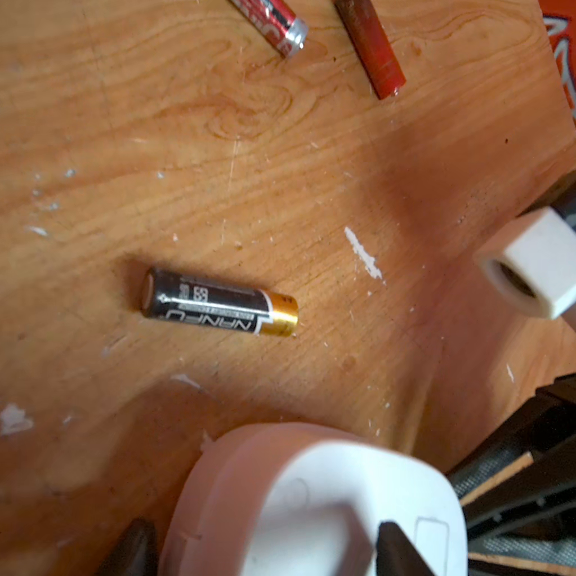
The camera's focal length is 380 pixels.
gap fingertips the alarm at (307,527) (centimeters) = 1.9
